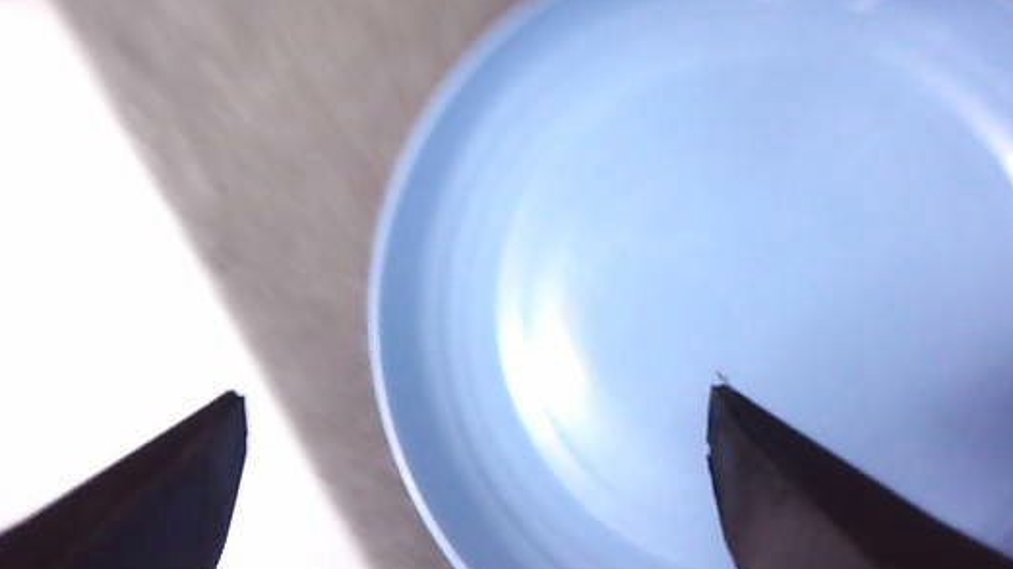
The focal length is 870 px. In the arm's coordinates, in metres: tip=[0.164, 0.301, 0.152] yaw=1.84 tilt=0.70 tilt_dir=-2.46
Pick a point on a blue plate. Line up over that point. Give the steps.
Blue plate: pixel (764, 153)
Going straight down, the gripper lands at: (617, 431)
Error right in the image ≈ 0.042 m
Error up in the image ≈ 0.073 m
Image right, in the arm's axes = (cos(yaw), sin(yaw)) = (cos(1.84), sin(1.84)) = (-0.266, 0.964)
Image up, in the arm's axes = (-sin(yaw), cos(yaw)) = (-0.964, -0.266)
Move = error right × image right + error up × image up = 0.042 × (-0.266, 0.964) + 0.073 × (-0.964, -0.266) = (-0.082, 0.021) m
New position = tip + move = (0.164, 0.301) + (-0.082, 0.021) = (0.082, 0.322) m
Distance to move = √((-0.082)² + 0.021²) = 0.085 m
Lined up before moving (within 0.02 m)? 0.085 ≥ 0.02, so no
